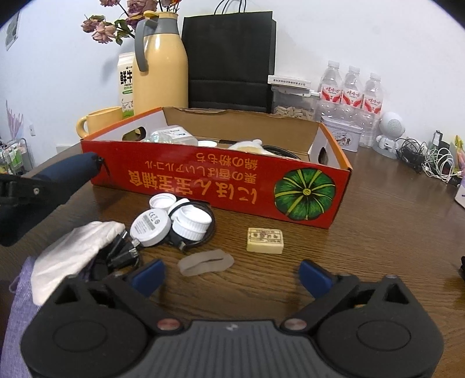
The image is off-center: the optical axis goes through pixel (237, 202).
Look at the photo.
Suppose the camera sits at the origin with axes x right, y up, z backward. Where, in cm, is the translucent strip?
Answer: (-2.2, -4.2, -16.8)
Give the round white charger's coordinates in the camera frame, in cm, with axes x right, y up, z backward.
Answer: (-7.2, -1.7, -18.0)
